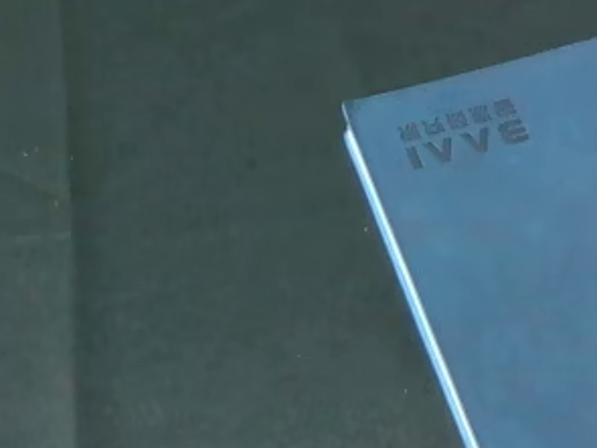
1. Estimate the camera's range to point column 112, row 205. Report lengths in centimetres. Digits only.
44.4
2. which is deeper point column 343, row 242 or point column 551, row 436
point column 343, row 242
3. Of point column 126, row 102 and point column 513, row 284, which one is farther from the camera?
point column 126, row 102
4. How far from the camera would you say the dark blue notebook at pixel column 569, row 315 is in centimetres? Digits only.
39.1
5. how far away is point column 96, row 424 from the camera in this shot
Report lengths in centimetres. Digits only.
39.2
